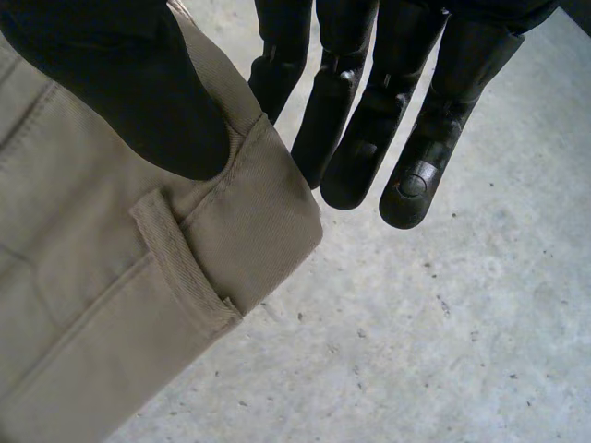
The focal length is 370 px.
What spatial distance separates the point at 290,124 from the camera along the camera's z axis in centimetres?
66.6

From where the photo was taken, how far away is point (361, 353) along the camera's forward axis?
0.598 metres

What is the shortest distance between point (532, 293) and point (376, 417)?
414mm

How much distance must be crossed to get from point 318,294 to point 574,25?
3.639 feet

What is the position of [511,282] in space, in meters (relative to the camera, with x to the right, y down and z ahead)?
(0.436, 0.128, 0.718)

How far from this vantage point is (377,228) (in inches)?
26.61

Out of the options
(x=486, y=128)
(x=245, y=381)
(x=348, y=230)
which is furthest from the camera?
(x=486, y=128)

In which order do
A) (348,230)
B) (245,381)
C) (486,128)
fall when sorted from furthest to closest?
(486,128) → (348,230) → (245,381)

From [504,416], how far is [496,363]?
8.8 cm

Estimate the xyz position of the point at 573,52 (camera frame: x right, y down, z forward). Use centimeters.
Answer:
(77.9, -46.0, 99.7)

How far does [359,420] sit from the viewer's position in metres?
0.565

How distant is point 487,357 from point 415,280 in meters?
0.192

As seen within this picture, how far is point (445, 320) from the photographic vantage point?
0.657 m

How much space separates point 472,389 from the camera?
630mm

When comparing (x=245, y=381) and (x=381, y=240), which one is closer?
(x=245, y=381)

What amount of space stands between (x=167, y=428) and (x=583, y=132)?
1.114m

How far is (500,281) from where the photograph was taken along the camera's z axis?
71.3 centimetres

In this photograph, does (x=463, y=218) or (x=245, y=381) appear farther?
(x=463, y=218)

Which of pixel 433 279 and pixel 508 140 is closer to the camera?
pixel 433 279

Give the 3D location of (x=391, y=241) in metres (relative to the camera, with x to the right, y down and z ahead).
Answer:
(0.183, 0.042, 0.675)

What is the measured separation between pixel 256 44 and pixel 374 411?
70.2 centimetres

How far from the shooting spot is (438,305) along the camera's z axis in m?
0.662

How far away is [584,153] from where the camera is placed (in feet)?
2.900
